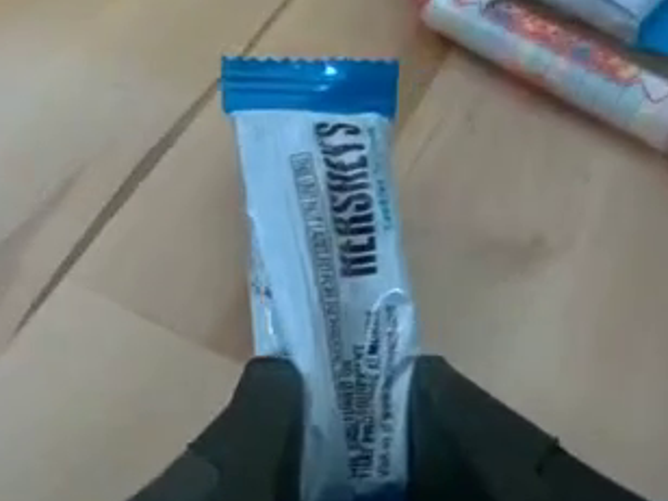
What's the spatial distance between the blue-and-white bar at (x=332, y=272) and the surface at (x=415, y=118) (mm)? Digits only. 48
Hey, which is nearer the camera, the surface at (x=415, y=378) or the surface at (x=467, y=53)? surface at (x=415, y=378)
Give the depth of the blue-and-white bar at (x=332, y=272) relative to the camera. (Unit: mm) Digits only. 107
